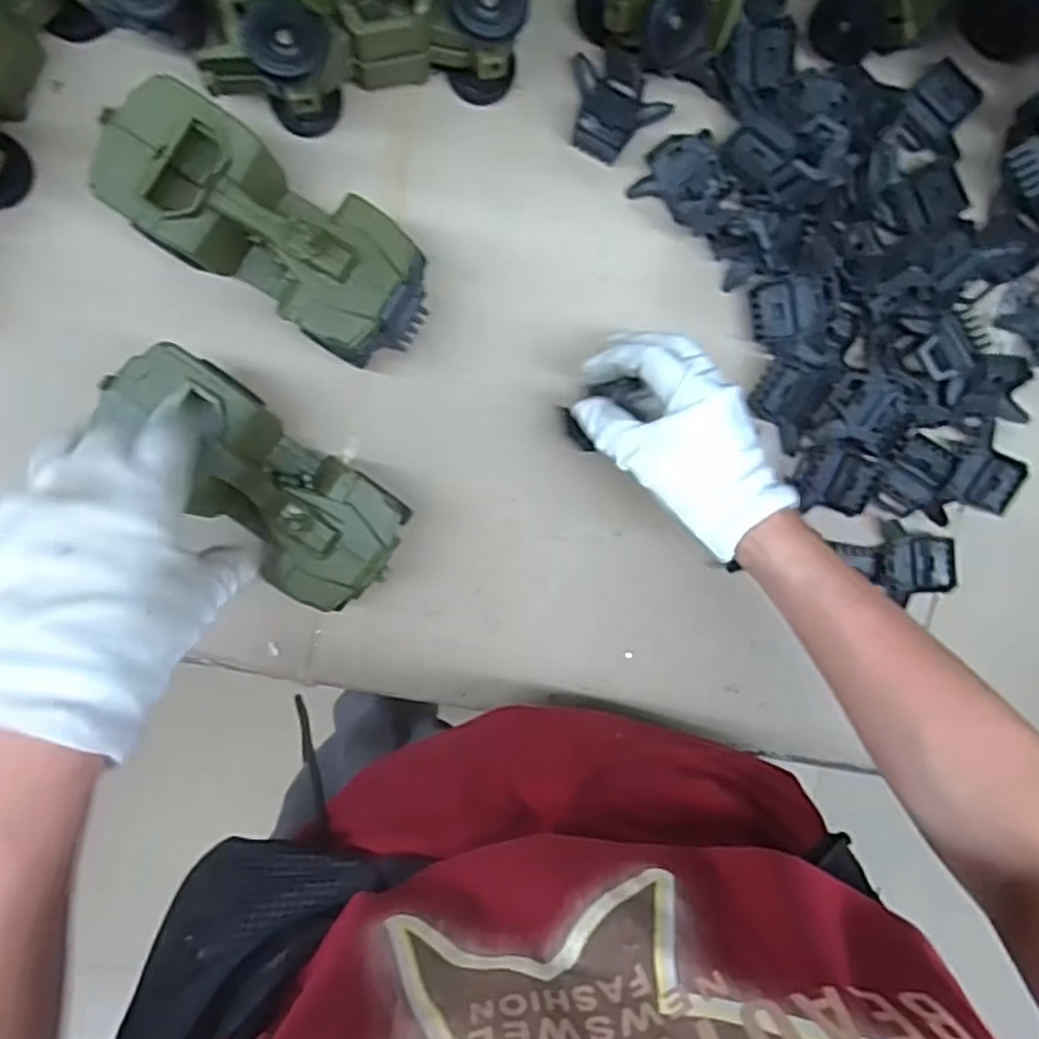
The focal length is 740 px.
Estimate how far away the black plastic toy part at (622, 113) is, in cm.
48.7
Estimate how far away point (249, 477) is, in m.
0.398
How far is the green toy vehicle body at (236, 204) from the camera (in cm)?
43.5
